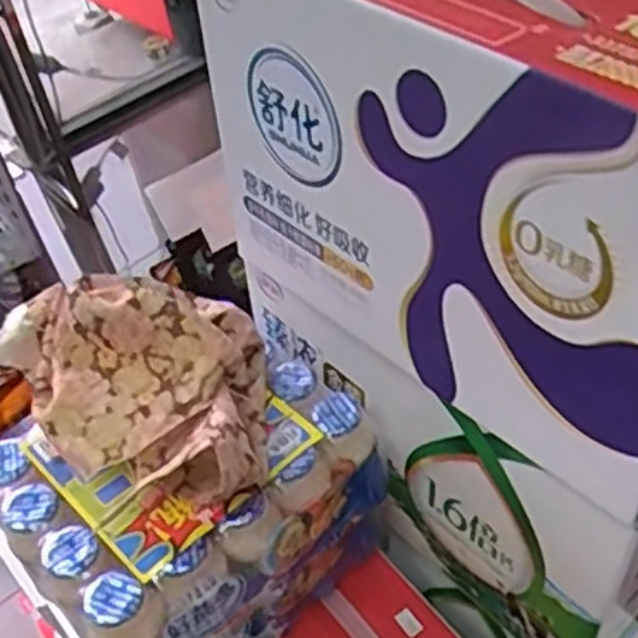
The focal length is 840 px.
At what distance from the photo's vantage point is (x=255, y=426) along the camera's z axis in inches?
20.61

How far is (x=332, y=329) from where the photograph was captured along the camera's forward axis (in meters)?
0.573

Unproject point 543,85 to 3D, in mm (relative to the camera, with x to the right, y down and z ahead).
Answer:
(88, -91, 326)

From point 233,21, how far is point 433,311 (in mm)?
187

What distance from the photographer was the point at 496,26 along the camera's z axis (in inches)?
13.63

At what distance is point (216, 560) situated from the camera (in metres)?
0.492

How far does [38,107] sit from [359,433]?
1.765m

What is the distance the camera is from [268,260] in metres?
0.574

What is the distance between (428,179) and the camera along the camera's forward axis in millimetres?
403

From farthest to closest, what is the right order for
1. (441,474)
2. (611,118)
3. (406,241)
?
1. (441,474)
2. (406,241)
3. (611,118)

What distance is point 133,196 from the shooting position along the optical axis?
249.2 cm

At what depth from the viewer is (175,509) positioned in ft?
1.637

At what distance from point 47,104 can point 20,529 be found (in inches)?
66.98

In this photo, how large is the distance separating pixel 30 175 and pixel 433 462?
1.851 m

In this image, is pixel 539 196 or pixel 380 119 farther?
pixel 380 119

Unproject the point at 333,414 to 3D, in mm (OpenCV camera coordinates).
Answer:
(10, 61, 532)

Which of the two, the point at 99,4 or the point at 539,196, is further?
the point at 99,4

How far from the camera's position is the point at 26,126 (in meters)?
2.052

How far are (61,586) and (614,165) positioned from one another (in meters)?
0.375

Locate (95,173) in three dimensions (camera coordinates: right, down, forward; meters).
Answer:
(-0.596, -0.388, 2.319)

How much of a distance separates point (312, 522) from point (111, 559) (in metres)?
0.124

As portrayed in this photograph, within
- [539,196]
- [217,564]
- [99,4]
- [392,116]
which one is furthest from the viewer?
[99,4]

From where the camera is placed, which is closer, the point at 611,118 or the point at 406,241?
the point at 611,118
